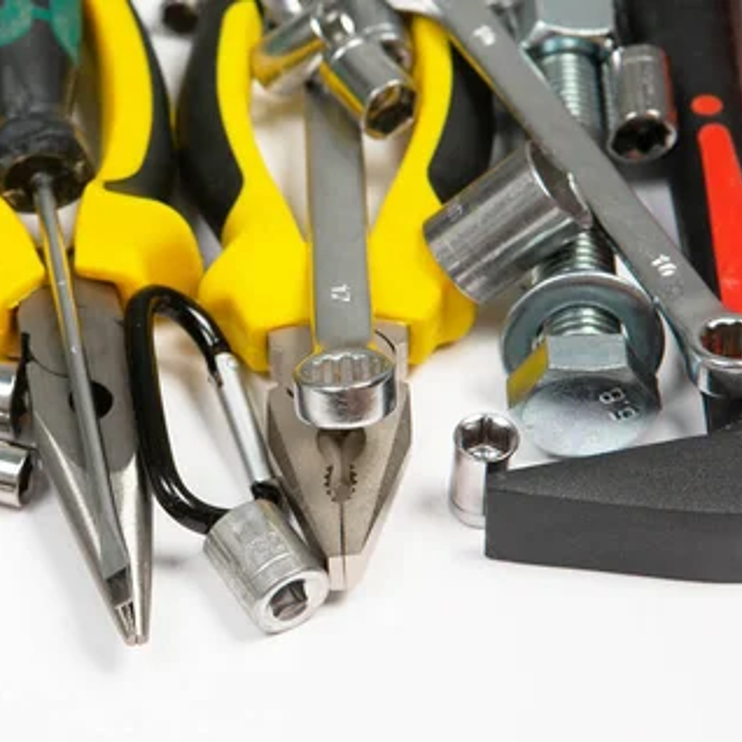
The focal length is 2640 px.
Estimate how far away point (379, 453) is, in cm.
50.6
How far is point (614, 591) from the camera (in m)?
0.503
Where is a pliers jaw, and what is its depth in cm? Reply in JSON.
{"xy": [115, 442], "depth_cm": 51.3}
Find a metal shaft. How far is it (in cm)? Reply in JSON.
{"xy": [80, 386], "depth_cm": 51.1}
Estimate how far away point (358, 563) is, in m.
0.495
